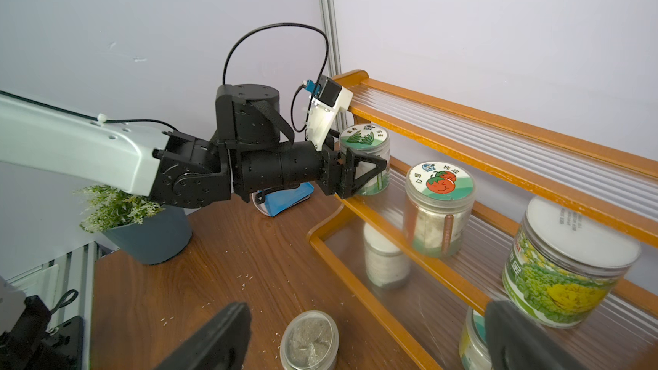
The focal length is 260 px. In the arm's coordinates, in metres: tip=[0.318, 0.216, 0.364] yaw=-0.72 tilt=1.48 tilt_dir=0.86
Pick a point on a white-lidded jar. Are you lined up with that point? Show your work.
White-lidded jar: at (564, 276)
Going straight down, the gripper lands: below the picture
Error right in the picture ≈ 0.175 m
Error up in the picture ≈ 0.091 m
Picture right, in the arm's axes = (cos(yaw), sin(yaw)) = (cos(-0.72), sin(-0.72)) = (0.752, -0.659)
Picture up, in the arm's axes = (-sin(yaw), cos(yaw)) = (0.659, 0.752)
Move = error right · picture right + error up · picture up = 0.175 · (0.752, -0.659) + 0.091 · (0.659, 0.752) = (0.192, -0.047) m
Target = tip + move = (0.318, 0.216) + (0.192, -0.047) = (0.510, 0.169) m
Length of the move = √(0.192² + (-0.047)²) = 0.198 m
Lined up (within 0.02 m)? 0.198 ≥ 0.02, so no
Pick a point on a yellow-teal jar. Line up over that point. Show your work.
Yellow-teal jar: at (474, 349)
Going straight down, the gripper lands: below the picture
Error right in the picture ≈ 0.129 m
Error up in the picture ≈ 0.105 m
Picture right, in the arm's axes = (cos(yaw), sin(yaw)) = (cos(-0.72), sin(-0.72)) = (0.752, -0.659)
Picture up, in the arm's axes = (-sin(yaw), cos(yaw)) = (0.659, 0.752)
Move = error right · picture right + error up · picture up = 0.129 · (0.752, -0.659) + 0.105 · (0.659, 0.752) = (0.166, -0.006) m
Target = tip + move = (0.318, 0.216) + (0.166, -0.006) = (0.484, 0.210) m
Length of the move = √(0.166² + (-0.006)²) = 0.166 m
Lined up before moving (within 0.02 m)? 0.166 ≥ 0.02, so no
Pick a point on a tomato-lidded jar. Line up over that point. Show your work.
Tomato-lidded jar: at (438, 210)
Going straight down, the gripper lands: below the picture
Error right in the picture ≈ 0.089 m
Error up in the picture ≈ 0.178 m
Picture right, in the arm's axes = (cos(yaw), sin(yaw)) = (cos(-0.72), sin(-0.72)) = (0.752, -0.659)
Picture up, in the arm's axes = (-sin(yaw), cos(yaw)) = (0.659, 0.752)
Move = error right · picture right + error up · picture up = 0.089 · (0.752, -0.659) + 0.178 · (0.659, 0.752) = (0.184, 0.075) m
Target = tip + move = (0.318, 0.216) + (0.184, 0.075) = (0.502, 0.291) m
Length of the move = √(0.184² + 0.075²) = 0.199 m
Lined up before moving (within 0.02 m)? 0.199 ≥ 0.02, so no
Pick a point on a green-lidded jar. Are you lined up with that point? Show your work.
Green-lidded jar: at (365, 138)
Going straight down, the gripper lands: below the picture
Error right in the picture ≈ 0.009 m
Error up in the picture ≈ 0.325 m
Picture right, in the arm's axes = (cos(yaw), sin(yaw)) = (cos(-0.72), sin(-0.72)) = (0.752, -0.659)
Picture up, in the arm's axes = (-sin(yaw), cos(yaw)) = (0.659, 0.752)
Move = error right · picture right + error up · picture up = 0.009 · (0.752, -0.659) + 0.325 · (0.659, 0.752) = (0.221, 0.238) m
Target = tip + move = (0.318, 0.216) + (0.221, 0.238) = (0.539, 0.454) m
Length of the move = √(0.221² + 0.238²) = 0.325 m
Lined up (within 0.02 m)? 0.325 ≥ 0.02, so no
